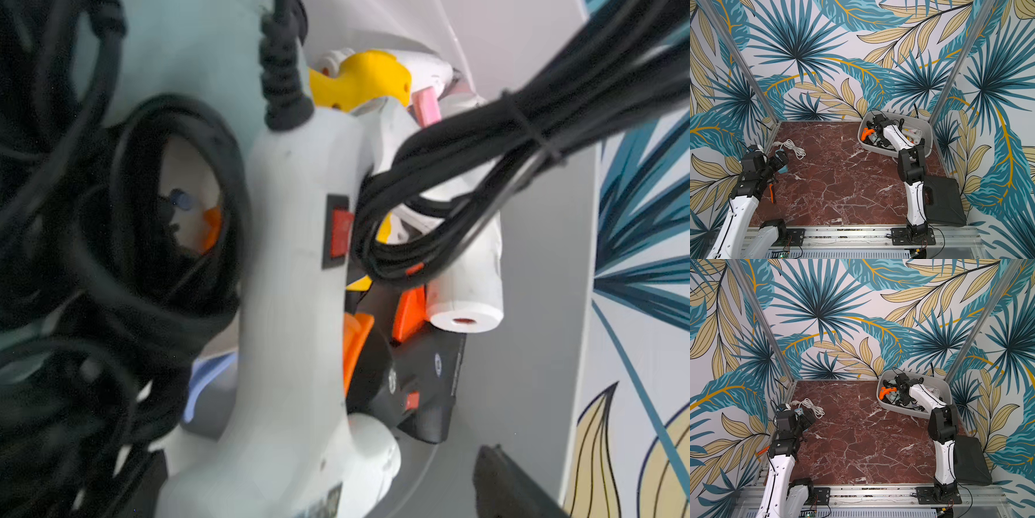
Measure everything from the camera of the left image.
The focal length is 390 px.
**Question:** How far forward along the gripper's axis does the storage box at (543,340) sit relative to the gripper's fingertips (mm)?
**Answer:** 141 millimetres or so.

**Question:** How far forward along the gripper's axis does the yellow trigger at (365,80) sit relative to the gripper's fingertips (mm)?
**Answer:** 132 millimetres or so.

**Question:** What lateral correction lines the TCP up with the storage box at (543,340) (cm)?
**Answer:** Close to 14.5 centimetres right.

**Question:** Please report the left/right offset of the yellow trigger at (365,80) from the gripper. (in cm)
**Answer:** Just about 2.0 centimetres right.

